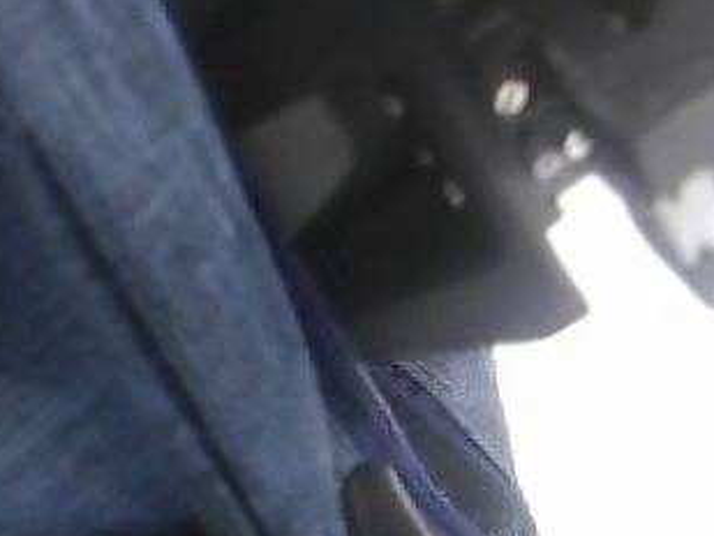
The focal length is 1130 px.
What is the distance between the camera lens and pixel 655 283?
32.8 cm

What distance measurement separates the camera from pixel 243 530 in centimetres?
8.9

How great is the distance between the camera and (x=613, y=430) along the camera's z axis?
333 millimetres

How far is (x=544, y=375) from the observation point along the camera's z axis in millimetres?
323

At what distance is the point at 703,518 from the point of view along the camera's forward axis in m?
0.35

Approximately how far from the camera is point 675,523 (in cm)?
34.6
